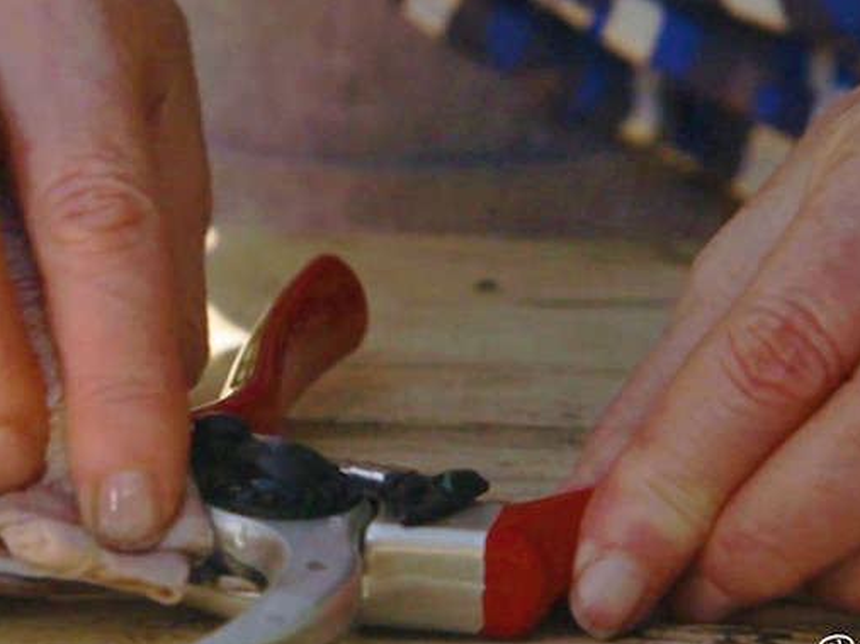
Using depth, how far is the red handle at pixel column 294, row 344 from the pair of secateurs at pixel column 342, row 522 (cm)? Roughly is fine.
10cm
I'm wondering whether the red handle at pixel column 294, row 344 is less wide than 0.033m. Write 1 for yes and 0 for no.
1
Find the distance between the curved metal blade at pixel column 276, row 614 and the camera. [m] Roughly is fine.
0.39m
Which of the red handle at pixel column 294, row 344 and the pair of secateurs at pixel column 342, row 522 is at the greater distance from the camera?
the red handle
